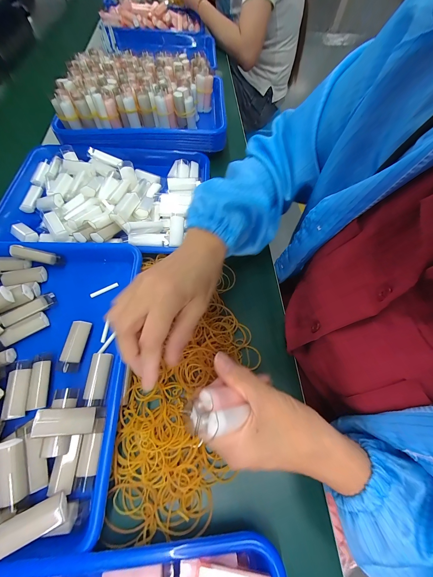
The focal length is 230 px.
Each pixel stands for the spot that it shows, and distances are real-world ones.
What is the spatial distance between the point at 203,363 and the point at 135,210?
245mm

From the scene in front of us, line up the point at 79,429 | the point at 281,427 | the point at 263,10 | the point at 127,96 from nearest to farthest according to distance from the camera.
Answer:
the point at 281,427 < the point at 79,429 < the point at 127,96 < the point at 263,10

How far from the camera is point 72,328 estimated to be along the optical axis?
28.8 cm

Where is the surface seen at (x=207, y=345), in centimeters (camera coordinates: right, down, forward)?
(-1.1, 6.9, 27.6)

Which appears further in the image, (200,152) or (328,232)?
(200,152)

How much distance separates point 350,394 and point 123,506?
242 millimetres

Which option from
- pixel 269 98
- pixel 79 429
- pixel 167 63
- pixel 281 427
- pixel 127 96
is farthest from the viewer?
pixel 269 98

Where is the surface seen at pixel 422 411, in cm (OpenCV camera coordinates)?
(13.2, 7.9, 14.8)

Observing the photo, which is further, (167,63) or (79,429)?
(167,63)

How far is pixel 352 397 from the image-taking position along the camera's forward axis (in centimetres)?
20.1

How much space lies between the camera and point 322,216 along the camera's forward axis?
221mm

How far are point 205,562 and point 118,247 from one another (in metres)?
0.343

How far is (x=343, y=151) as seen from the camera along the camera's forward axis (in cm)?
21.8

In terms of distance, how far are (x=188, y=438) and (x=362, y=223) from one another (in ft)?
0.871

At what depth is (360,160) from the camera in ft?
0.704

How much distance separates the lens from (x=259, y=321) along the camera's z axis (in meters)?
0.366

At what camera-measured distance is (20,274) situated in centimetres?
31.5

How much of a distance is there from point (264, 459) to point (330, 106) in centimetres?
32.4

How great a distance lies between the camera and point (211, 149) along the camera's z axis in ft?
1.499

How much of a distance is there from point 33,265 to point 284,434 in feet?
1.240

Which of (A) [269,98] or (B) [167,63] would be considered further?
(A) [269,98]

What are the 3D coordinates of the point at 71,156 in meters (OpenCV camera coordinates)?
(-0.262, -0.239, 0.415)

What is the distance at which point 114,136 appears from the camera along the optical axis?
428mm
